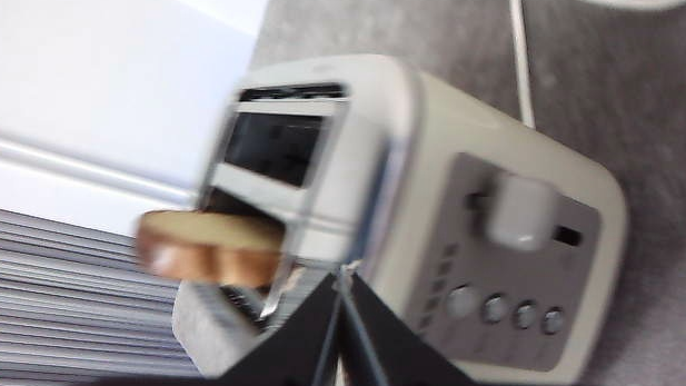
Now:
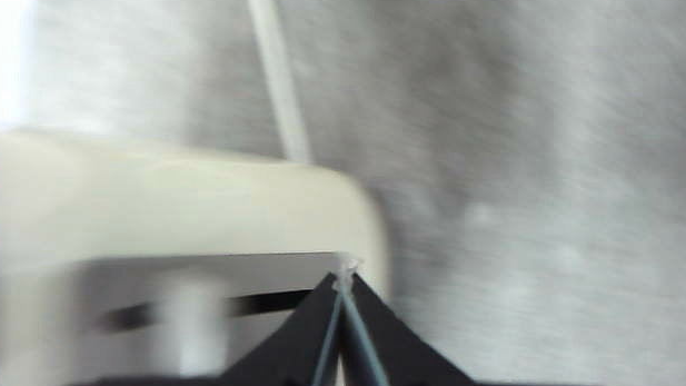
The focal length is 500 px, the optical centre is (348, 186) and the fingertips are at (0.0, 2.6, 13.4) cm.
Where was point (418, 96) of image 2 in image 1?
[678, 107]
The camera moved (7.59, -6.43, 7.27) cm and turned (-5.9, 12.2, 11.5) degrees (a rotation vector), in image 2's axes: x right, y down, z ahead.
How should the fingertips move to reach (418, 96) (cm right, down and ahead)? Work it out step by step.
Match in image 1: (678, 107)
Lens distortion: small
Corrected for the turn = (678, 107) rotated by (5.9, -12.2, -11.5) degrees = (524, 15)
Parallax in x = 524 - 418 = 106 px
Pixels from centre = 524 - 348 = 176 px
Depth = (focal length · move right - pixels from centre · move ahead) / parallax = (500 · 7.59 - 176 · 7.27) / 106 = (3795 - 1279.52) / 106 = 2515.48 / 106 = 23.7 cm
Right of the camera = (x - centre x) · depth / focal length = (418 - 348) · 23.7 / 500 = 3.3 cm
Down from the camera = (y - centre y) · depth / focal length = (96 - 186) · 23.7 / 500 = -4.3 cm
From the fingertips = (right, down, depth) - fingertips = (3.3, -4.3, 23.7) - (0.0, 2.6, 13.4) = (3.3, -6.9, 10.3) cm
Between the fingers? no
